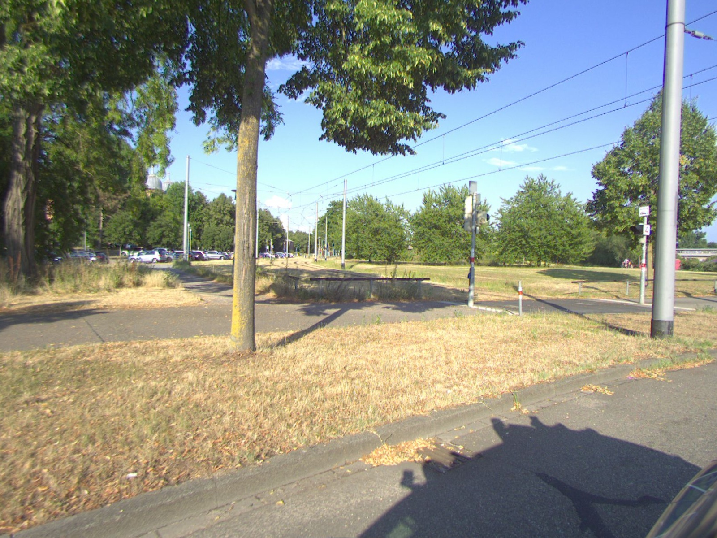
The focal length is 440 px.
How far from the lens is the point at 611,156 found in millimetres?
22251

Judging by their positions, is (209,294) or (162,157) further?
(209,294)

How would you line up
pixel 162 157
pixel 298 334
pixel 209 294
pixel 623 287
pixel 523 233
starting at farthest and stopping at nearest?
pixel 523 233
pixel 623 287
pixel 209 294
pixel 162 157
pixel 298 334

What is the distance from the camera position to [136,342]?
659 centimetres

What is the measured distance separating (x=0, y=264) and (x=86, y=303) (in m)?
4.57

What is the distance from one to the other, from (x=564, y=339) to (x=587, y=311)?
645 cm

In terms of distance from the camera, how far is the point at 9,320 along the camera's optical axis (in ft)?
25.4

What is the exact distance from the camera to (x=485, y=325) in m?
9.17

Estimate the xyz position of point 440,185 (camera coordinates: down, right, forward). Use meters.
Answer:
(-9.75, 9.95, 54.28)

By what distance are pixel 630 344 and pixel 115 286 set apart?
13.5 meters

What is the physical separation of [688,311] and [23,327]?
17.6 meters

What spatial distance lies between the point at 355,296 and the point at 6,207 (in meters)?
10.2

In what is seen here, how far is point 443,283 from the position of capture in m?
26.4

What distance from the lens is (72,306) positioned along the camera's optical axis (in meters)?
9.60

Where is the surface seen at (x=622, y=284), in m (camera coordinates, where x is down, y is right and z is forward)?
(0.76, 13.49, 23.27)

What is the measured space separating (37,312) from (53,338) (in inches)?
100

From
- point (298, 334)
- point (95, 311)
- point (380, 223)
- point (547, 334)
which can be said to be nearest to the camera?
point (298, 334)

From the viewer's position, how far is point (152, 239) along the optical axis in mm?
76914

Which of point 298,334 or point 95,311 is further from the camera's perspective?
point 95,311

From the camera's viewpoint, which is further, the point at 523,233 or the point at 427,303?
the point at 523,233

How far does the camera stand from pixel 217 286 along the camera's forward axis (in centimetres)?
1692

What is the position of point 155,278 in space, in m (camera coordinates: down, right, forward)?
(0.33, -7.11, 15.35)

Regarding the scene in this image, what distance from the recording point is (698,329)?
1027 cm
